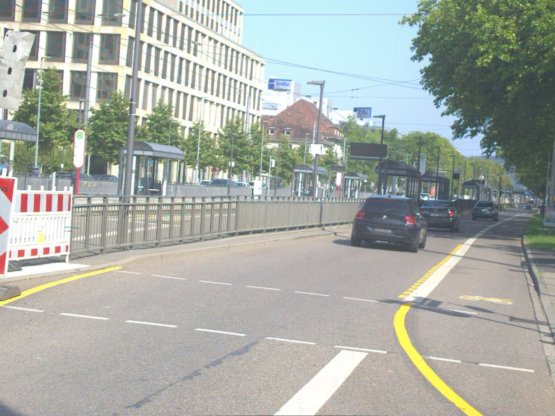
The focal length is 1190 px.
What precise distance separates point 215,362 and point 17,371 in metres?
1.62

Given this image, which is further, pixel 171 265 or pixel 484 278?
pixel 484 278

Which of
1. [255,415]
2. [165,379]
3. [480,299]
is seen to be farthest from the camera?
[480,299]

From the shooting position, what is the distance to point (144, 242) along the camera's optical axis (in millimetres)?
19443

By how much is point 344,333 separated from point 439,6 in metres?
38.6

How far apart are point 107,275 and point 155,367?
6325 millimetres

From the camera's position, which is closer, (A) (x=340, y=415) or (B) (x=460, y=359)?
(A) (x=340, y=415)

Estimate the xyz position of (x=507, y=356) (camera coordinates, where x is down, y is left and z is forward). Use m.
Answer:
(1.31, -2.05, 10.60)

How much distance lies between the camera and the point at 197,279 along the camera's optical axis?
49.6 feet

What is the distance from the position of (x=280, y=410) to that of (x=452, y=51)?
1495 inches

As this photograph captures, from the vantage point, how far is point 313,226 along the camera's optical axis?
3245cm

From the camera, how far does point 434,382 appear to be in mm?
8845

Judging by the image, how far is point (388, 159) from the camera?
207 feet

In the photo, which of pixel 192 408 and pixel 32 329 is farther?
pixel 32 329

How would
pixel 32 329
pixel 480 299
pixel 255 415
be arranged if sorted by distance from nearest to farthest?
pixel 255 415 → pixel 32 329 → pixel 480 299

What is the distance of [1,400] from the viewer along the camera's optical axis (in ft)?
22.7

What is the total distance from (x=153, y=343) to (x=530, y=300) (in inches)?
345

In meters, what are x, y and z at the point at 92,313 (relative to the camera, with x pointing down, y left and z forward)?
(0.97, 1.71, 11.03)

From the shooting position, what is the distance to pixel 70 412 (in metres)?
6.84

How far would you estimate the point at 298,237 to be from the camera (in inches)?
1075

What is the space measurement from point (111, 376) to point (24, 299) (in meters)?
3.97

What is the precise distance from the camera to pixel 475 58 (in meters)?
42.1

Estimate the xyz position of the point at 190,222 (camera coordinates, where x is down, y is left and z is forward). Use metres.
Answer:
(0.28, 1.68, 23.08)
